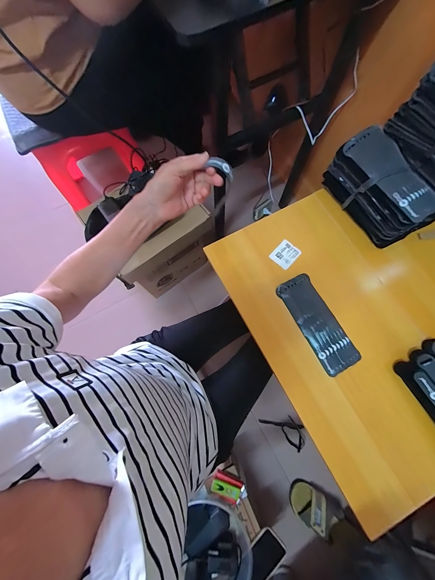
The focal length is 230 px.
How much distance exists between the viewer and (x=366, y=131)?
443 mm

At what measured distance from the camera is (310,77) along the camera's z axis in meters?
0.56

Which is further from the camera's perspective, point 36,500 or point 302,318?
point 302,318

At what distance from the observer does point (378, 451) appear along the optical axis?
1.458ft

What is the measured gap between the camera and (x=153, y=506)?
0.22 metres

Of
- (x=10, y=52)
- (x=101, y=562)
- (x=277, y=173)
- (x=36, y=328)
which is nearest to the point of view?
(x=101, y=562)

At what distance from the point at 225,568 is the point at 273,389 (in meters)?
0.48

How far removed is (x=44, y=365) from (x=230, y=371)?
41.0 centimetres

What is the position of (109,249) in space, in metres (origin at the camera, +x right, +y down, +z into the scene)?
(-0.164, -0.061, 0.349)

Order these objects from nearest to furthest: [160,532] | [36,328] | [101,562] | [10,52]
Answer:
1. [101,562]
2. [160,532]
3. [36,328]
4. [10,52]

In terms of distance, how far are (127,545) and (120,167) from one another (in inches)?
55.53

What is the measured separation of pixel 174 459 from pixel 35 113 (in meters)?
0.81

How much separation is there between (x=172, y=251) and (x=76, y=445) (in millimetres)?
597

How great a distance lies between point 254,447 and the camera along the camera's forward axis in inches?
33.35

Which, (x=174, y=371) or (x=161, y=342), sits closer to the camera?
(x=174, y=371)

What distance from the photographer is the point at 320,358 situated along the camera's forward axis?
1.463ft

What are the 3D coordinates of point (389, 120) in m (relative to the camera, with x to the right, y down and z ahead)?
(0.328, -0.322, 0.435)

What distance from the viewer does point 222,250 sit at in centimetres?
51.7

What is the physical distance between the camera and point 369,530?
37.6 centimetres

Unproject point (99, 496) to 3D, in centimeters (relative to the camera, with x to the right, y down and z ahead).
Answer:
(-9.5, 16.6, 18.4)

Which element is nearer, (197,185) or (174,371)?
(197,185)

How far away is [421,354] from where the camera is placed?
41.8cm

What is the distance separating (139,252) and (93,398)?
1.579 ft
